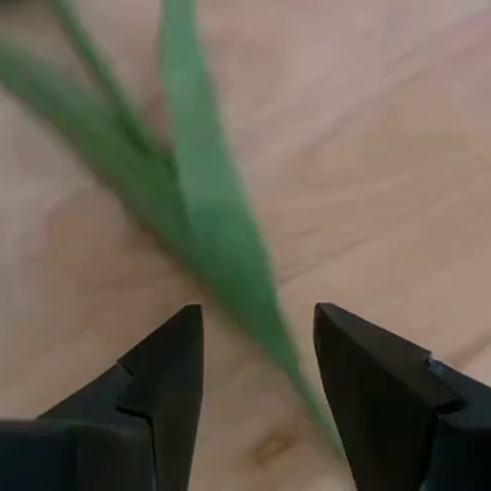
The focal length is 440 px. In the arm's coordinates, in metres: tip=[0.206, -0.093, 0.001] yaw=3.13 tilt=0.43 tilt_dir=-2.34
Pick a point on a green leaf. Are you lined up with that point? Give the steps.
Green leaf: at (236, 274)
Going straight down, the gripper lands at: (239, 317)
Error right in the picture ≈ -0.001 m
Error up in the picture ≈ 0.012 m
Picture right, in the arm's axes = (cos(yaw), sin(yaw)) = (cos(3.13), sin(3.13)) = (-1.000, 0.012)
Picture up, in the arm's axes = (-sin(yaw), cos(yaw)) = (-0.012, -1.000)
Move = error right × picture right + error up × picture up = -0.001 × (-1.000, 0.012) + 0.012 × (-0.012, -1.000) = (0.001, -0.012) m
Goal = tip + move = (0.206, -0.093) + (0.001, -0.012) = (0.207, -0.105) m
Distance to move = √(0.001² + (-0.012)²) = 0.012 m
Lined up (within 0.02 m)? 0.012 < 0.02, so yes
